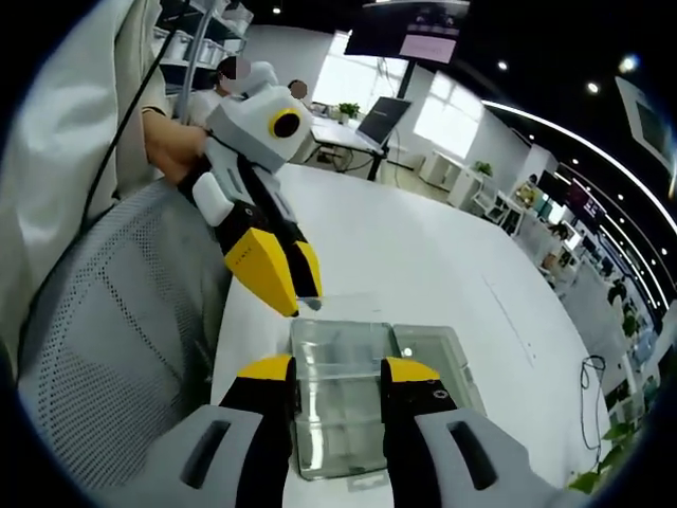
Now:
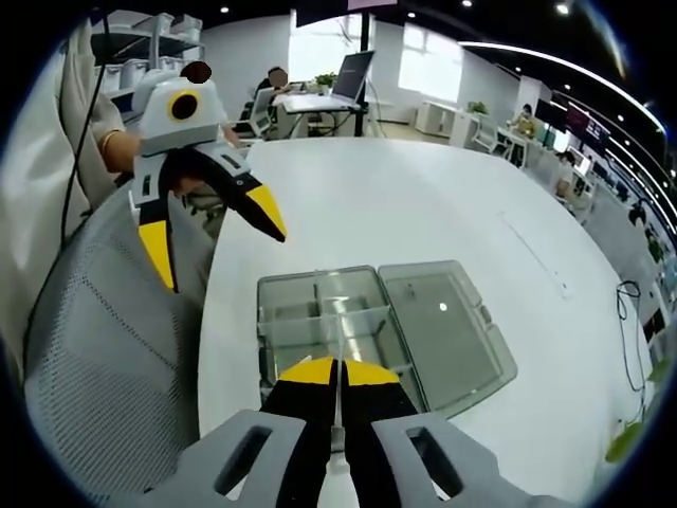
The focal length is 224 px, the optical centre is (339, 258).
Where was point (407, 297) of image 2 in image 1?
[411, 354]
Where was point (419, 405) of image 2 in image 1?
hidden
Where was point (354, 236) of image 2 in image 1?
[367, 288]
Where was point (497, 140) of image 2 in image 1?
[495, 203]
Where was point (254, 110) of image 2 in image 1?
hidden
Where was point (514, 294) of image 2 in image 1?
[491, 359]
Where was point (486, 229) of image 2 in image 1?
[476, 298]
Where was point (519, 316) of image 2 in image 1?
[493, 379]
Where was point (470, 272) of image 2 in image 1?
[458, 336]
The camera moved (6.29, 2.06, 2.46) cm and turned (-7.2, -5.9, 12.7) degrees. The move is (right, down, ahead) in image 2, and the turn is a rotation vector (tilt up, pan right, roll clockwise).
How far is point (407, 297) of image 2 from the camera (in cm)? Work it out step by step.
Match in image 1: (411, 354)
Lens distortion: too large to triangulate
Depth by eye ≈ 22.1 cm
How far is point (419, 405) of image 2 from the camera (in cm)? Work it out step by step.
Match in image 1: hidden, so can't triangulate
Depth by eye ≈ 13.5 cm
